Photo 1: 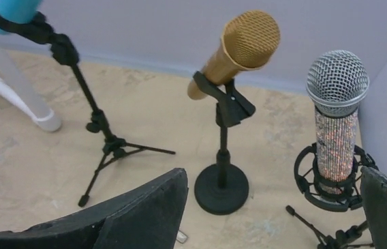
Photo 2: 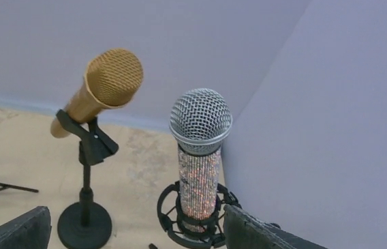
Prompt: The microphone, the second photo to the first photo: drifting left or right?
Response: right

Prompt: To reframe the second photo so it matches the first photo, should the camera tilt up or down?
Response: down

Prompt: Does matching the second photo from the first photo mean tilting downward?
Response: no

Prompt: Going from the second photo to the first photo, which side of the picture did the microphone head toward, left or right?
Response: right

